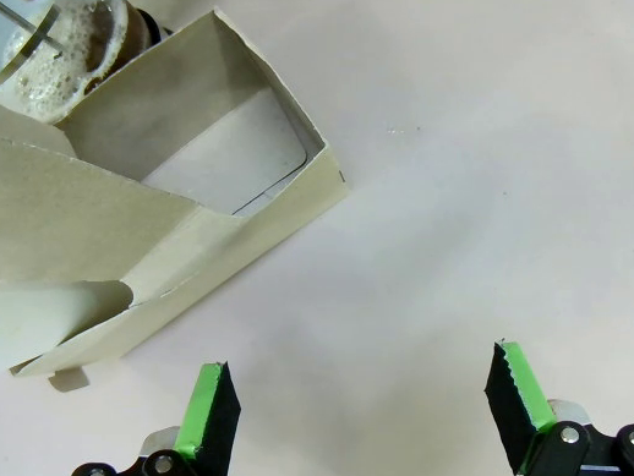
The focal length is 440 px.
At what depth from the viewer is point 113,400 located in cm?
25.7

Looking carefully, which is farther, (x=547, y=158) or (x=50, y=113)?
(x=547, y=158)

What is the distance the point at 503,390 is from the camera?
11.2cm

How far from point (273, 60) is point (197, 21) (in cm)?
9.4

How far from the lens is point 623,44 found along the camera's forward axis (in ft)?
0.720

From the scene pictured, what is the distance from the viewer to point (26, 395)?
10.72 inches

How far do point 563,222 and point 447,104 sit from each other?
0.093 m

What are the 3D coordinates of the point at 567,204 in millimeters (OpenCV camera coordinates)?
(138, -19, 219)

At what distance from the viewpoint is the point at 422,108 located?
239 mm

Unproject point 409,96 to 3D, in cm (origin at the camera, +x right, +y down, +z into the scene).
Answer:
(5.2, -8.1, 24.1)

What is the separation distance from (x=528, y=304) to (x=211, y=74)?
20.6cm

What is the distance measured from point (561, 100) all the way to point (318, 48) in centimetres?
14.9

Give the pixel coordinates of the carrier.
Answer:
(130, 212)

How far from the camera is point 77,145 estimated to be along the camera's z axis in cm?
20.1

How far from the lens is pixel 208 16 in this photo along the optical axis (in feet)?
0.559

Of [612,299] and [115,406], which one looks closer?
[612,299]

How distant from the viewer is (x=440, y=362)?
224 mm

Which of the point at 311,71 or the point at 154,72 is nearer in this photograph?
the point at 154,72
